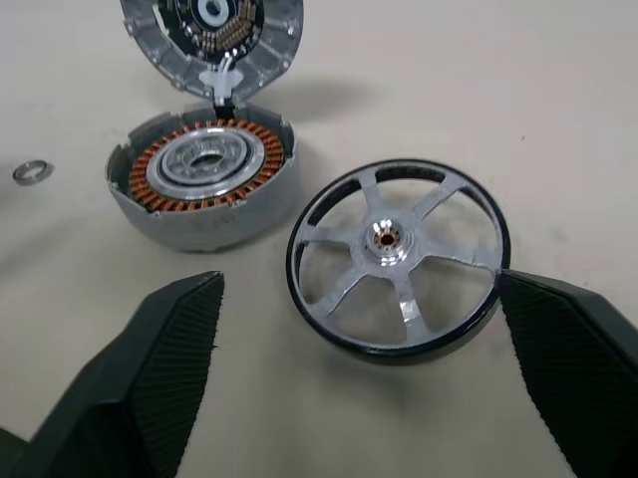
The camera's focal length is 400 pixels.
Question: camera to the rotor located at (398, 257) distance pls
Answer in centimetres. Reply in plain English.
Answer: The rotor located at (398, 257) appears at a camera distance of 14.4 cm.

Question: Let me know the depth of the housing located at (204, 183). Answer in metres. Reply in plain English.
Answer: The distance from the camera to the housing located at (204, 183) is 0.186 m.

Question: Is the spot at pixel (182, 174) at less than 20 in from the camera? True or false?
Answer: True

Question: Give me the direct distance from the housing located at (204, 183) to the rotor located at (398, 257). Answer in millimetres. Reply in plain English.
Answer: The housing located at (204, 183) and the rotor located at (398, 257) sit about 98 mm from each other.

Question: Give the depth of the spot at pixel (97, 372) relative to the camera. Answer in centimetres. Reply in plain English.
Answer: Relative to the camera, the spot at pixel (97, 372) sits at a depth of 6.0 cm.

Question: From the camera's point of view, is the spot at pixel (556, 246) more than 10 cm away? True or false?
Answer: True

